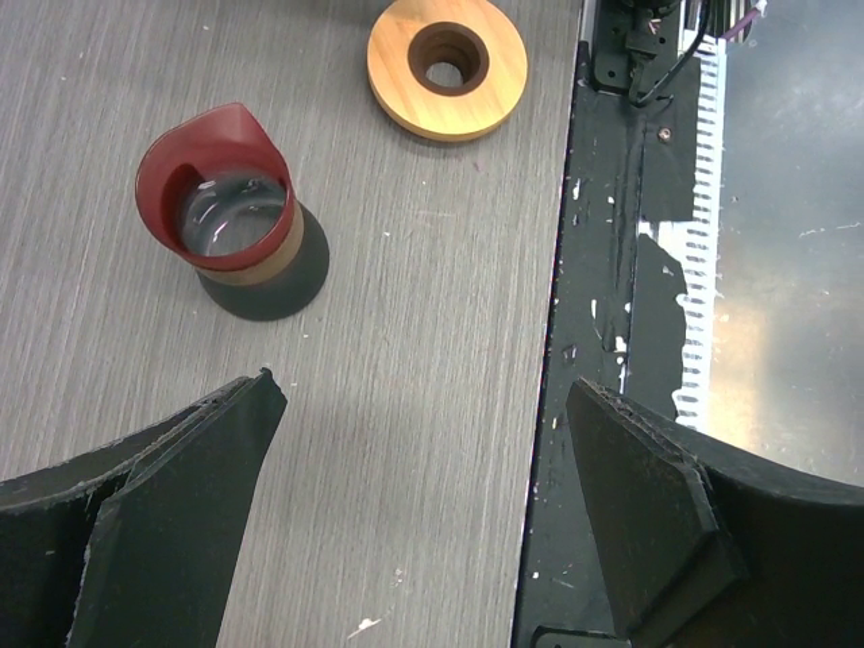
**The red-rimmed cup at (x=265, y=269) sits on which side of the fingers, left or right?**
Left

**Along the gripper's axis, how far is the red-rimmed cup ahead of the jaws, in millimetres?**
Around 126 millimetres

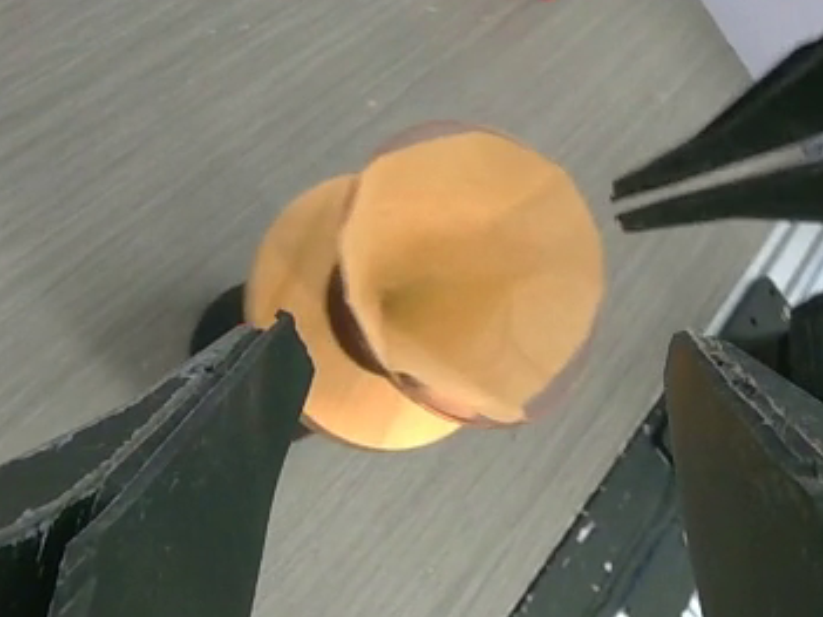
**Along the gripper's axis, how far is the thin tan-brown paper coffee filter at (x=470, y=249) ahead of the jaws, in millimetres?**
Around 153 millimetres

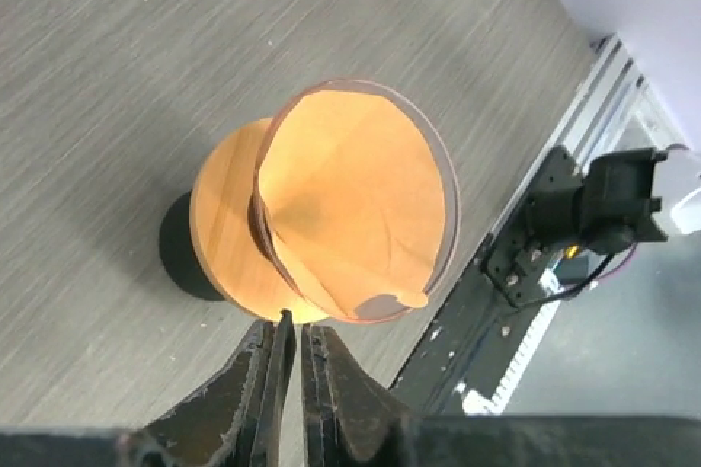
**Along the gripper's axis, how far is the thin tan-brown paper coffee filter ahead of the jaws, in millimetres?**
Around 155 millimetres

